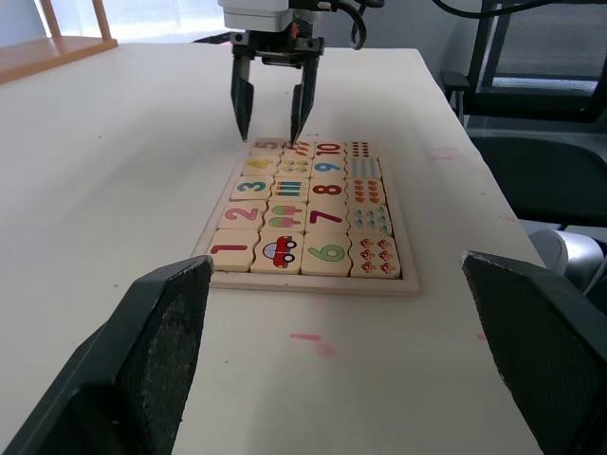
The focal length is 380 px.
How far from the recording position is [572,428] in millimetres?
62

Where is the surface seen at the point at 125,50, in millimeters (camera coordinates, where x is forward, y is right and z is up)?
(748, -369, 356)

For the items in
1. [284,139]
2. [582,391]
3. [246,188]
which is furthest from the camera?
[284,139]

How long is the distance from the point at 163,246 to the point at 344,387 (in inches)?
5.70

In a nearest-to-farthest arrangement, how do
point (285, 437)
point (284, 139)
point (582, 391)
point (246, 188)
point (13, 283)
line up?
1. point (582, 391)
2. point (285, 437)
3. point (13, 283)
4. point (246, 188)
5. point (284, 139)

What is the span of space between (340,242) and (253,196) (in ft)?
0.264

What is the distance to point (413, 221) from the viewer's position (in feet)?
0.857

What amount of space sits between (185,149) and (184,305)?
0.303 metres

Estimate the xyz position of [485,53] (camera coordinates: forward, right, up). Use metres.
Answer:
(1.298, 0.632, 0.605)

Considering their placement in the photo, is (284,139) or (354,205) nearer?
(354,205)

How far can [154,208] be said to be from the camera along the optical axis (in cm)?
27.5

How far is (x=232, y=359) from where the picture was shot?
0.560 ft

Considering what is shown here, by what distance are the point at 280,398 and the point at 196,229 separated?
0.443ft

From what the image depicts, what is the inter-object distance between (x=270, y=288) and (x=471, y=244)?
0.136 meters

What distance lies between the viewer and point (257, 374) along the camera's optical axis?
16.4 centimetres

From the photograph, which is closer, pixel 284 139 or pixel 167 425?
pixel 167 425

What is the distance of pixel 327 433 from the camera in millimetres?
145

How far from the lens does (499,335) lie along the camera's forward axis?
8.6 centimetres

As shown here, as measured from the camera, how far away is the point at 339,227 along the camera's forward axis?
9.60 inches

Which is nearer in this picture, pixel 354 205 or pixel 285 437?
pixel 285 437

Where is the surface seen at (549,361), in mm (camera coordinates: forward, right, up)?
(68, 45, -25)

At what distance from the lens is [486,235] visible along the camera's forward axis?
0.252m

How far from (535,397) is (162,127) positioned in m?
0.411
